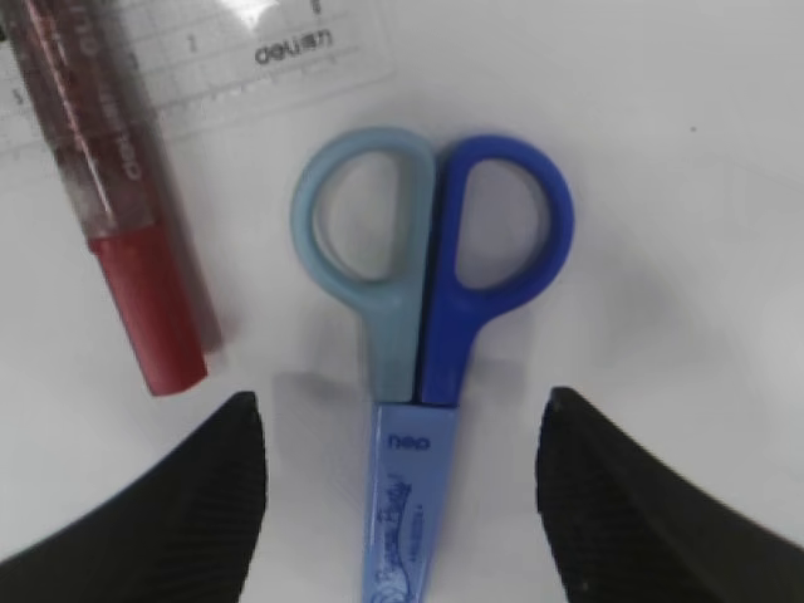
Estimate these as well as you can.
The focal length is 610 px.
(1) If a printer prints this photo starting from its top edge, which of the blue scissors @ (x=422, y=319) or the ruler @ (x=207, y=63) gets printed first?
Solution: The ruler
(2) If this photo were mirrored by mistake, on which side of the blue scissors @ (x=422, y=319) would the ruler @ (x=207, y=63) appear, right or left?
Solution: Right
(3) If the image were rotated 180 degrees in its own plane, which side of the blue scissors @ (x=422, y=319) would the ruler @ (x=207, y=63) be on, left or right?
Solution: Right
